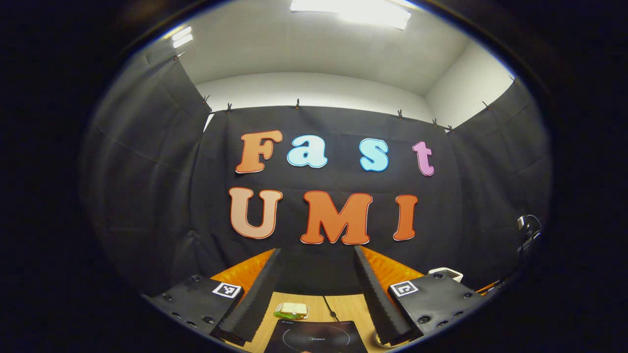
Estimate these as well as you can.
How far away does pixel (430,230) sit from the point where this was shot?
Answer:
27.6 inches from the camera.
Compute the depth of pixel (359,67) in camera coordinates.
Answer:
Maybe 69.0 inches.
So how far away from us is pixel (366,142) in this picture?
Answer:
That's 34.5 inches.
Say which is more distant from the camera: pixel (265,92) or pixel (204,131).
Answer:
I'd go with pixel (265,92).
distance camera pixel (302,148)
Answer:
It's about 34.3 inches away.
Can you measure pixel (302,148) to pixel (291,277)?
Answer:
The distance is about 32.4 inches.
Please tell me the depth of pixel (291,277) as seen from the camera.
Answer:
About 26.5 inches from the camera.
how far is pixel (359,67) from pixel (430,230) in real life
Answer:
Straight line: 97.9 inches.
